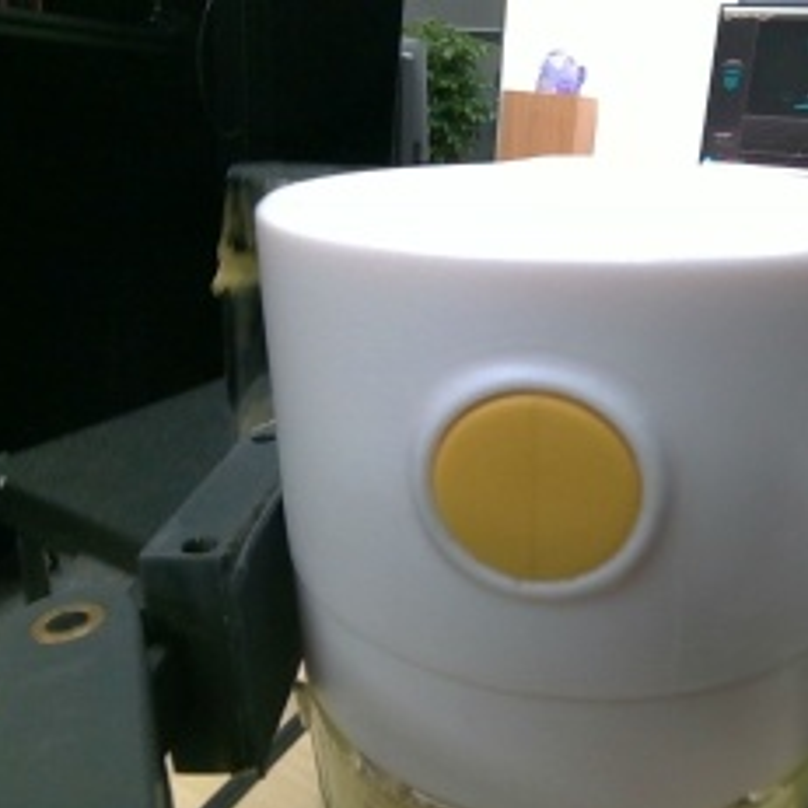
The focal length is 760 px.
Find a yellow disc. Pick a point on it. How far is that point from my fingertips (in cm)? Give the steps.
Where the fingertips would meet: at (547, 461), depth ≈ 11.2 cm
Yellow disc: at (536, 484), depth ≈ 5.6 cm
Forward = object depth - fingertip depth = 5.6 - 11.2 = -5.6 cm
Right of the fingertips ≈ -0.5 cm
Down from the fingertips ≈ -0.2 cm
Straight-line distance = √(forward² + right² + down²) = √((-5.6)² + (-0.5)² + (-0.2)²) = 5.6 cm
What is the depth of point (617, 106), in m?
4.374
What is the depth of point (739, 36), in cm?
160.8
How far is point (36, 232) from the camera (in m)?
1.271
